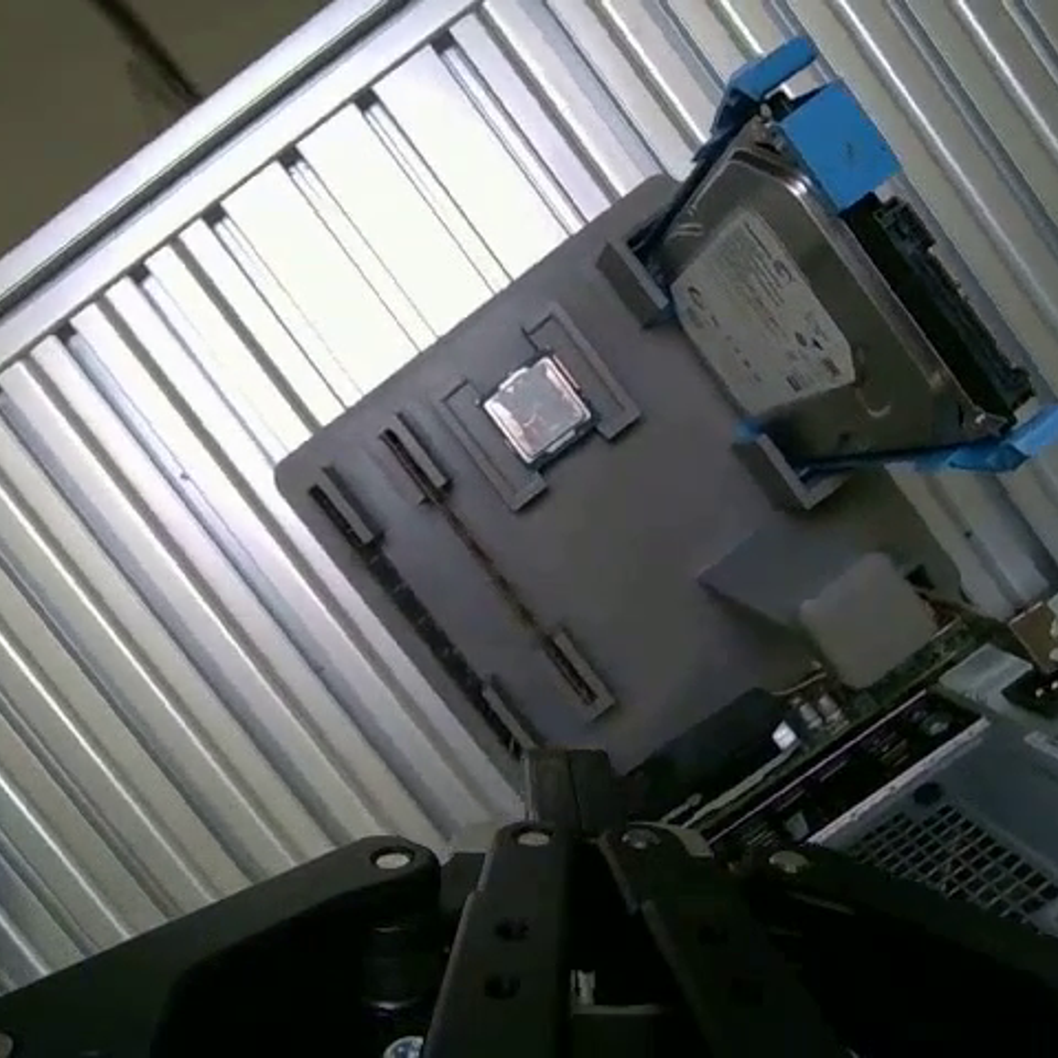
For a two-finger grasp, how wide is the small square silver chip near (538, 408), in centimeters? 3.3 centimeters
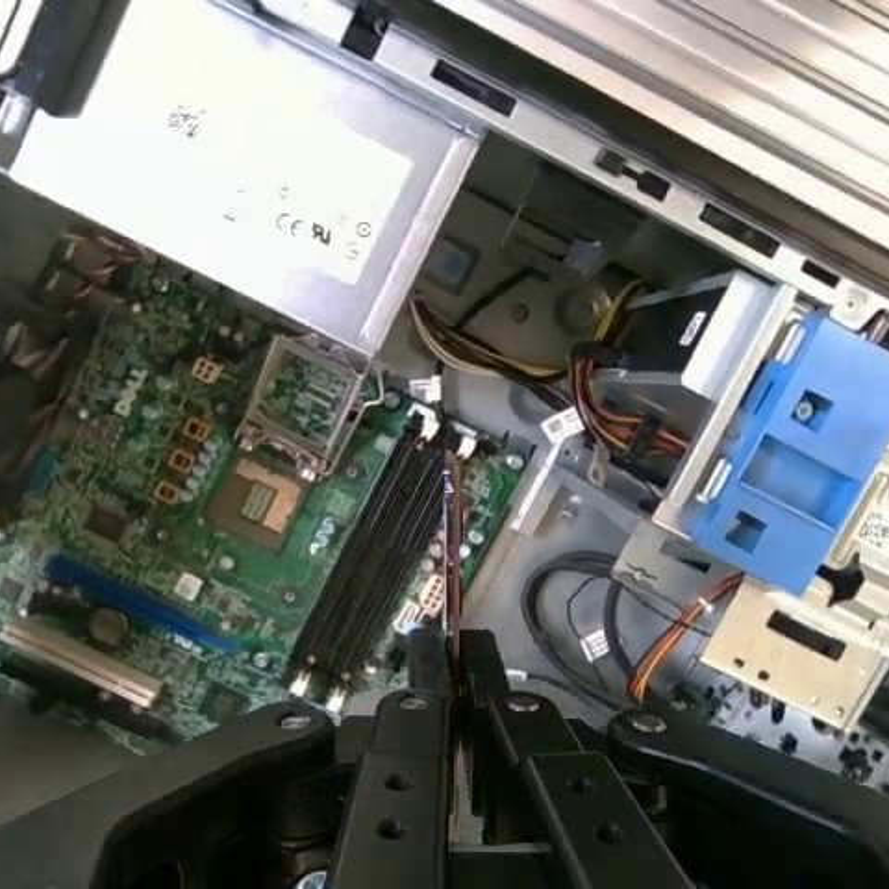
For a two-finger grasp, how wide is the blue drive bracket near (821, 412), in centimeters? 4.5 centimeters
